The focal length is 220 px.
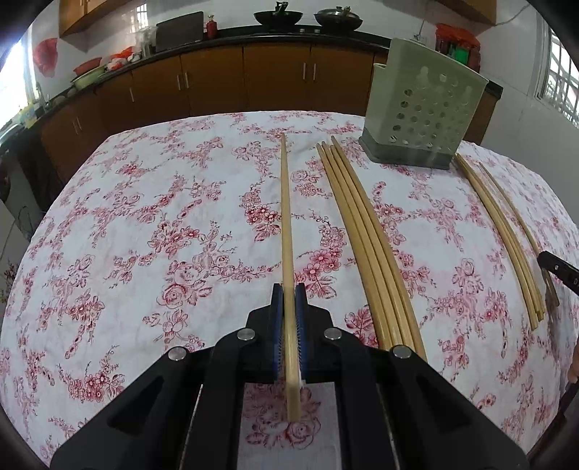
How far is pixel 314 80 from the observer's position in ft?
3.585

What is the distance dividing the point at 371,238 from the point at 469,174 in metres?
0.227

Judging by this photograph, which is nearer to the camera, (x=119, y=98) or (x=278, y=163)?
(x=278, y=163)

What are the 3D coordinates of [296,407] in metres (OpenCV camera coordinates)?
(0.004, 0.082, 0.082)

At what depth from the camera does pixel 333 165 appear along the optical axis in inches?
8.42

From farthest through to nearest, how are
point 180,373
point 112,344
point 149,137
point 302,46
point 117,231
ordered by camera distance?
point 302,46
point 149,137
point 117,231
point 112,344
point 180,373

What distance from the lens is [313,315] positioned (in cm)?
9.4

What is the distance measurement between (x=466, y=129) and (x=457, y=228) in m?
0.139

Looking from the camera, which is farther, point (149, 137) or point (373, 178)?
point (149, 137)

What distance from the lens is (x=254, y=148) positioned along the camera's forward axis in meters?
0.238

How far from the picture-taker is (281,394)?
0.095m

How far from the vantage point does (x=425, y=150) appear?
0.219 meters

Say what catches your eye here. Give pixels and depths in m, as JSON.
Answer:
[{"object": "single wooden chopstick", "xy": [286, 217], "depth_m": 0.161}, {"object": "pale green perforated utensil holder", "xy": [423, 109], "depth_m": 0.174}]

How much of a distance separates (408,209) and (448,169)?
5.54 inches

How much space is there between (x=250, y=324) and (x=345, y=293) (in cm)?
6.8

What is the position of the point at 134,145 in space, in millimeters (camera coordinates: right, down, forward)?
(-239, -138, 264)

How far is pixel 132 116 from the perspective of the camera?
3.725 feet

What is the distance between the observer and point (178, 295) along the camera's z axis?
0.127m
